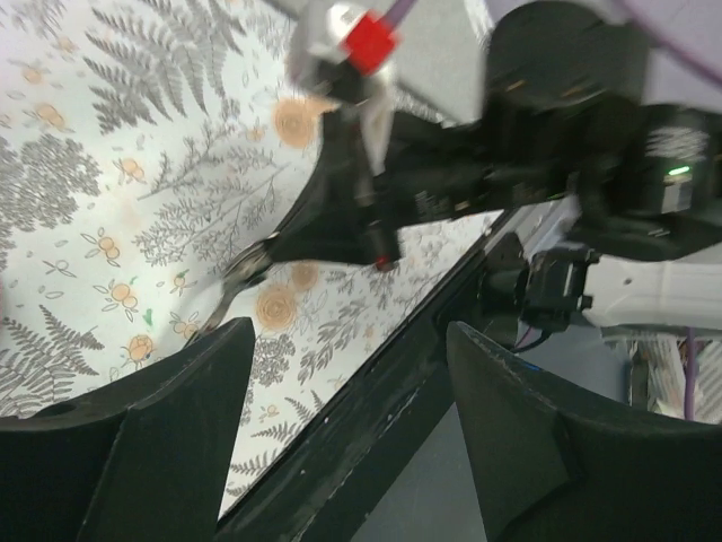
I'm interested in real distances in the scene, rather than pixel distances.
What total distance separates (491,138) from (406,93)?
30.7 cm

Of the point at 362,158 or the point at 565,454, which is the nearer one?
the point at 565,454

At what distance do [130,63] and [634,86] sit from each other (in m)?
0.332

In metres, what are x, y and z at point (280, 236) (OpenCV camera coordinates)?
(-0.051, -0.027, 0.316)

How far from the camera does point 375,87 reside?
0.663ft

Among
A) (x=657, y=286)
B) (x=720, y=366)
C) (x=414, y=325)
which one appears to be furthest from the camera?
(x=720, y=366)

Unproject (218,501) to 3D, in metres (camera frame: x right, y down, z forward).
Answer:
(-0.034, 0.058, 0.113)

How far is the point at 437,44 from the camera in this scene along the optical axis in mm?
533

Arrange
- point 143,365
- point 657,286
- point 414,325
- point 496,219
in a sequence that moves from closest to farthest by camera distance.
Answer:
point 143,365
point 657,286
point 414,325
point 496,219

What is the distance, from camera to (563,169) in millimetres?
244

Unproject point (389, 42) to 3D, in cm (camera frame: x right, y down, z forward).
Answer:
(1.6, -9.9, 18.7)

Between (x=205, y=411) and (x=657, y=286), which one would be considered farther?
(x=657, y=286)

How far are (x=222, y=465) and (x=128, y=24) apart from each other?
1.143ft

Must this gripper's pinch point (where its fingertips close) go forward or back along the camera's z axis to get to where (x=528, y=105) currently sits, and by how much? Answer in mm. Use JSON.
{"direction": "forward", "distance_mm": 36}

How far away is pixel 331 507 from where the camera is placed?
0.429 metres

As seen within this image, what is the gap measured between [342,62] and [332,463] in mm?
366

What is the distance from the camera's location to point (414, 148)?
0.259 m

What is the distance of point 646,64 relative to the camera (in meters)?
0.175

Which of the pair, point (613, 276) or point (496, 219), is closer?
point (613, 276)

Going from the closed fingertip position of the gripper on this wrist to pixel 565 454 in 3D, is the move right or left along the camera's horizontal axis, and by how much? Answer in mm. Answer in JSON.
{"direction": "right", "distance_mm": 33}

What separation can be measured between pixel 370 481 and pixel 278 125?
366mm

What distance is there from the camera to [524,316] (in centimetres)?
49.9

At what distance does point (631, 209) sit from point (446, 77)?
37.5cm

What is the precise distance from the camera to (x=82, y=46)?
312 mm

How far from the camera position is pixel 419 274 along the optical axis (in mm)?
507

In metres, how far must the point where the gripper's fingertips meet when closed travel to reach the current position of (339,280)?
0.293

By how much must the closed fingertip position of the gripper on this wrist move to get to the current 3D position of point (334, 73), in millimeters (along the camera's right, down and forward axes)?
(-7, -108, 47)
